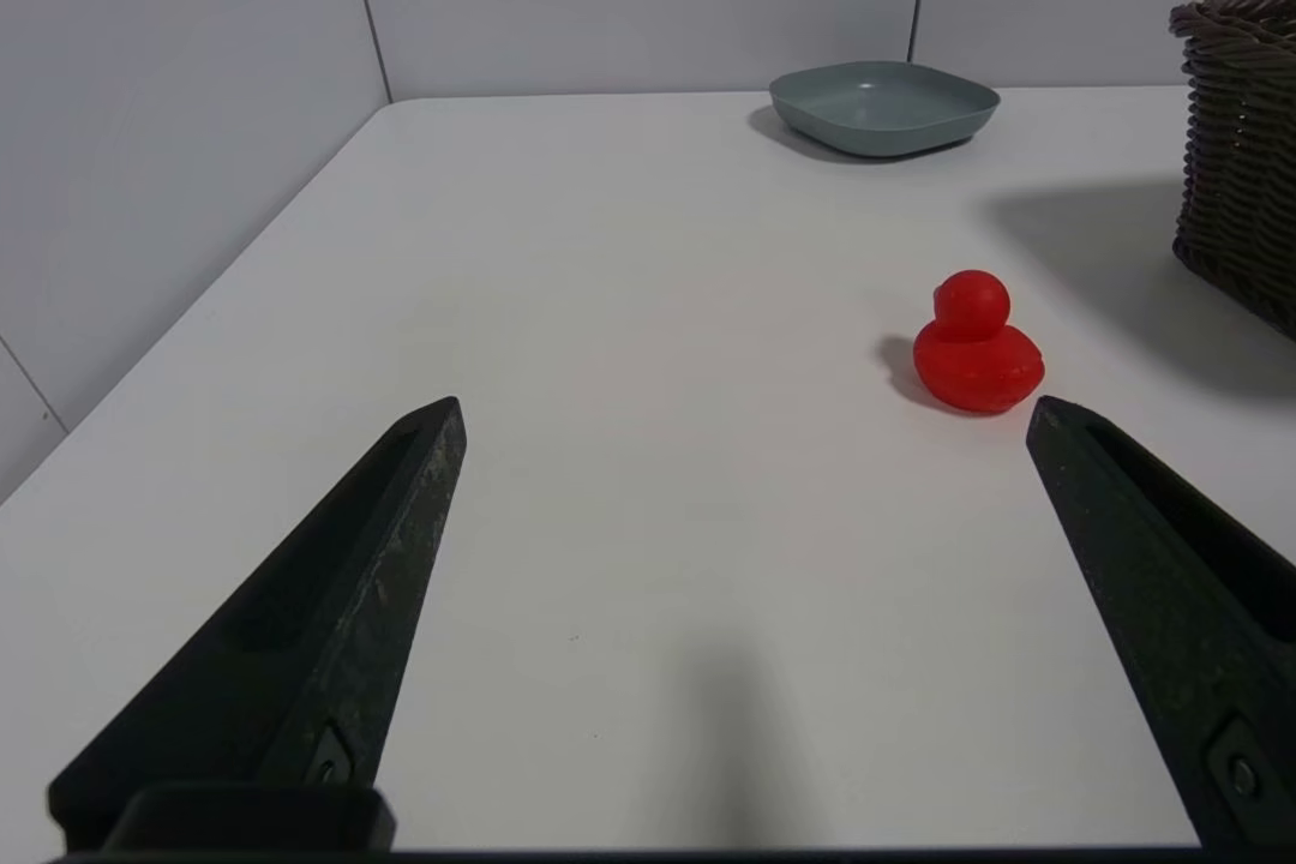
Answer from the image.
<question>Width of the red duck please.</question>
<answer>About 3.9 cm.</answer>
<question>Looking at this photo, what's the depth of the red duck?</question>
<answer>About 29.2 cm.</answer>
